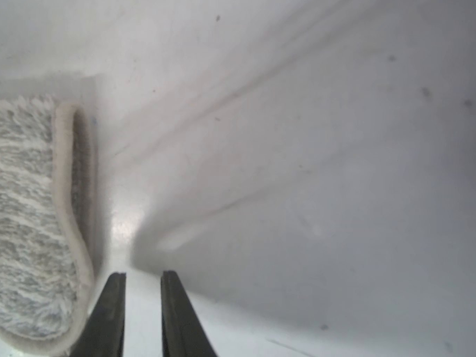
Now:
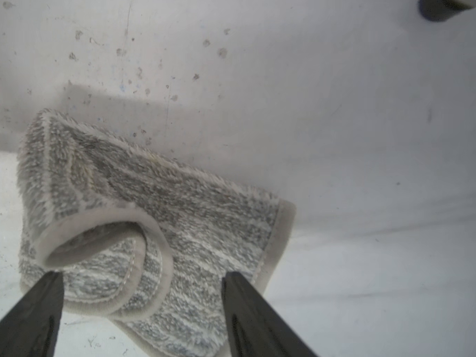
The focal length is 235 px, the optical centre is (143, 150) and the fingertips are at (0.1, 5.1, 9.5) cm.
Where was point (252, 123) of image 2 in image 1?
[23, 14]
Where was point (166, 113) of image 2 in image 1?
out of view
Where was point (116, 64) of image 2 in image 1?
out of view
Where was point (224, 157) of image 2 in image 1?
[13, 74]
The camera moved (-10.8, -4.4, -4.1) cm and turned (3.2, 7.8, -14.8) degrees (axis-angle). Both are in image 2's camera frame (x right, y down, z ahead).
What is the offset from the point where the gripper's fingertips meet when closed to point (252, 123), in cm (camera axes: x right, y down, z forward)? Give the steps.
Same point in image 1: (23, 14)
Lens distortion: small
Corrected for the turn = (23, 14) rotated by (-3.2, -7.8, 14.8) degrees = (25, -9)
Disparity in x = 25 - 252 = -227 px
Pixels from centre = 25 - 143 = -118 px
Depth = (focal length × move right - pixels from centre × move ahead) / disparity = (235 × (-10.8) - (-118) × (-4.1)) / (-227) = (-2538 - 483.8) / (-227) = -3021.8 / (-227) = 13.3 cm
Right of the camera = (x - centre x) × depth / focal length = (252 - 143) × 13.3 / 235 = 6.2 cm
Down from the camera = (y - centre y) × depth / focal length = (123 - 150) × 13.3 / 235 = -1.5 cm
Offset = (right, down, depth) - fingertips = (6.2, -1.5, 13.3) - (0.1, 5.1, 9.5) = (6.1, -6.6, 3.8) cm
Between the fingers? no
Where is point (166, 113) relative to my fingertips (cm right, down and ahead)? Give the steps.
Same point in image 1: out of view, so can't triangulate
Depth ≈ 14.2 cm
Right of the camera ≈ 1.3 cm
Down from the camera ≈ -2.1 cm
Offset = (right, down, depth) - fingertips = (1.3, -2.1, 14.2) - (0.1, 5.1, 9.5) = (1.2, -7.2, 4.7) cm
Between the fingers? no
